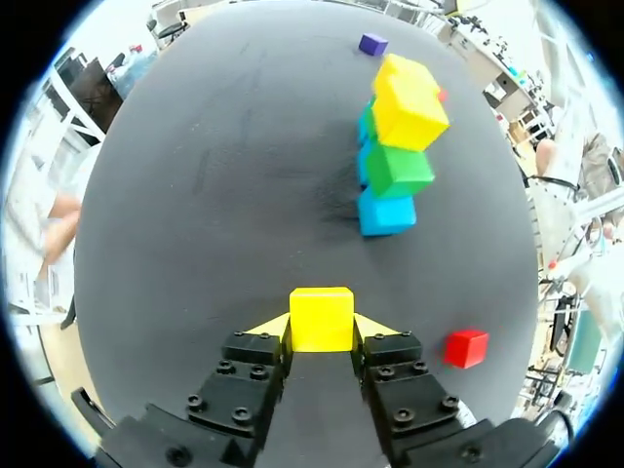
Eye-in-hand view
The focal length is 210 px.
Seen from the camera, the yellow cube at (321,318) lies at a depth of 4 inches.
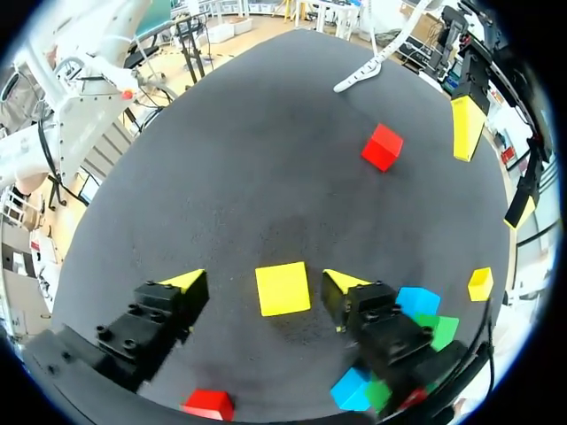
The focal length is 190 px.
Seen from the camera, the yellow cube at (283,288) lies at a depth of 4 inches.
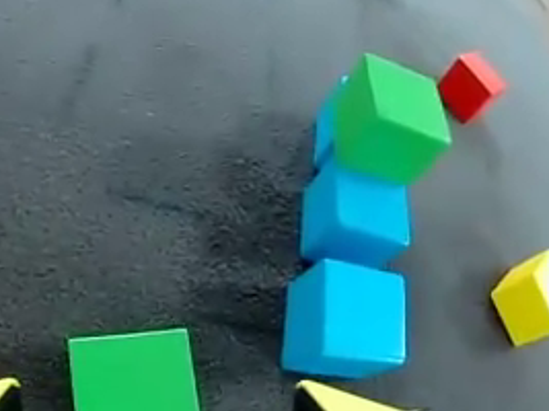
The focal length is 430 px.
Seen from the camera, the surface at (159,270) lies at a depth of 6 inches.
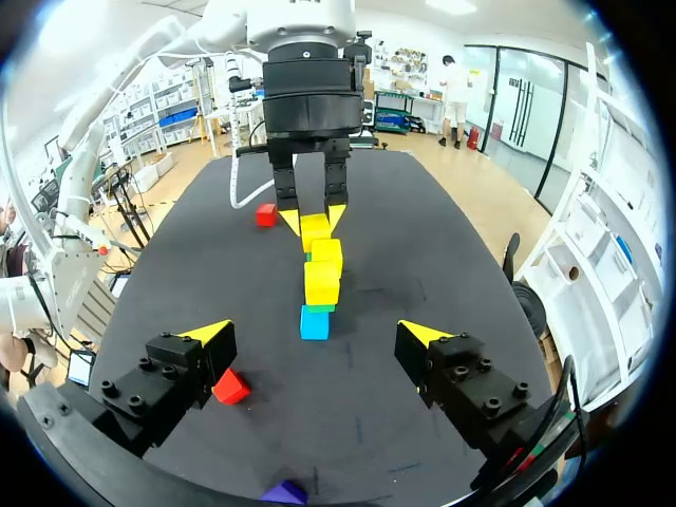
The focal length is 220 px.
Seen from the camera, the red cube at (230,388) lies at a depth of 7 inches.
